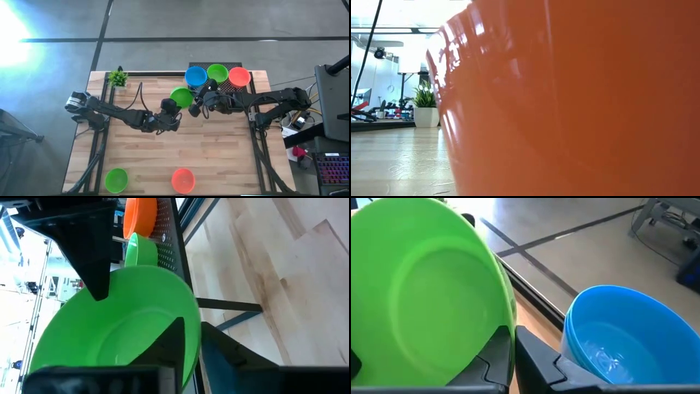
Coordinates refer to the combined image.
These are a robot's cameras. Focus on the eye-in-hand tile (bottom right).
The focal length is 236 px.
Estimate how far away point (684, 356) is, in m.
0.208
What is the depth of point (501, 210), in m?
2.621
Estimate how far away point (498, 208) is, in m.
2.652
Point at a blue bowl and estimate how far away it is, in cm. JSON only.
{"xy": [632, 340], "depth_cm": 24.5}
